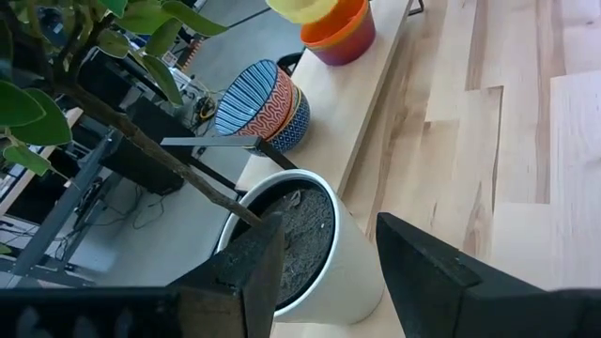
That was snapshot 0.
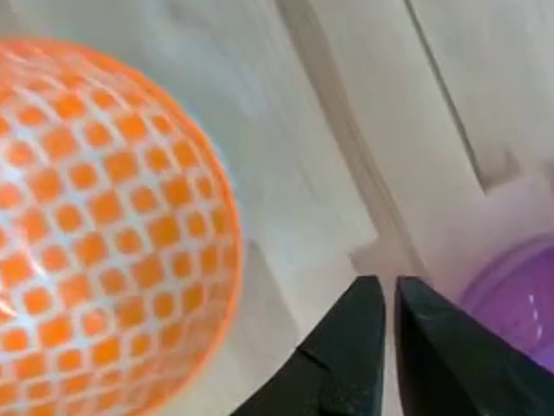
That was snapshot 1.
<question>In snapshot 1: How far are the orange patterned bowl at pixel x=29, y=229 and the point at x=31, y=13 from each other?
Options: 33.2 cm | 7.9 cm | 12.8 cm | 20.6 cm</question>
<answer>7.9 cm</answer>
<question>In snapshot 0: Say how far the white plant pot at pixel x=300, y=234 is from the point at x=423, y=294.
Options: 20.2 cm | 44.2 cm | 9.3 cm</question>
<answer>20.2 cm</answer>
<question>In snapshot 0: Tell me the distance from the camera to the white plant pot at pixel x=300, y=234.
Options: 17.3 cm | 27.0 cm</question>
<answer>27.0 cm</answer>
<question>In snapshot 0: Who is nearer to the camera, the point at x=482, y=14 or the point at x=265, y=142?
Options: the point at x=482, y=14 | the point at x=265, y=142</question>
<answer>the point at x=265, y=142</answer>
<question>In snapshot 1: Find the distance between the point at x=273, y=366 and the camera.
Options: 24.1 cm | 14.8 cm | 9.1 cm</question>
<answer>24.1 cm</answer>
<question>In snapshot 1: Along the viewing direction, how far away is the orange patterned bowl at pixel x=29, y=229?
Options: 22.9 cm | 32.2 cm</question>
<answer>22.9 cm</answer>
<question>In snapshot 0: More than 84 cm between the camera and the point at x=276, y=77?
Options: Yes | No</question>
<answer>No</answer>
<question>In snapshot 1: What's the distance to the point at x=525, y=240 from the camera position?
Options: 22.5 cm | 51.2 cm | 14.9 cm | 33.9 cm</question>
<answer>22.5 cm</answer>
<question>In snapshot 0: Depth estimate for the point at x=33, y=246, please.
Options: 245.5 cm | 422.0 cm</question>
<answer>245.5 cm</answer>
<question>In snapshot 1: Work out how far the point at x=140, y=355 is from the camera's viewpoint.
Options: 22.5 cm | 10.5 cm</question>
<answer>22.5 cm</answer>
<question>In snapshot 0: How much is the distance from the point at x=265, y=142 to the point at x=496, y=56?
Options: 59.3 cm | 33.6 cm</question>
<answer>33.6 cm</answer>
